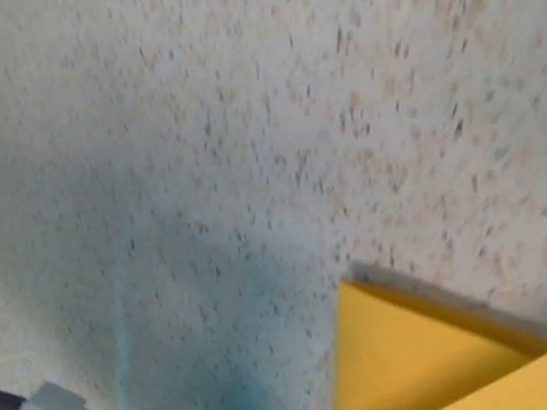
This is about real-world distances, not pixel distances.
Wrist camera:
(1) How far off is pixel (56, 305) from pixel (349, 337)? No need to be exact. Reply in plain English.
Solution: approx 26 cm
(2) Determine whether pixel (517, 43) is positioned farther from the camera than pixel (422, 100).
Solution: No.
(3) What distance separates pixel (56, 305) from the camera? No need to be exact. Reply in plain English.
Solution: Close to 39 cm.
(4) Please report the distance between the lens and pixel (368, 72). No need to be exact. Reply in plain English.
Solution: About 17 cm from the camera.
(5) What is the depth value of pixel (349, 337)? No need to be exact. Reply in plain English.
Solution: I'd estimate 18 cm.
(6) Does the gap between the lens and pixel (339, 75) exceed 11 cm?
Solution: Yes.
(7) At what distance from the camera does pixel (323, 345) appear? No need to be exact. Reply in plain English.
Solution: Somewhere near 20 cm.
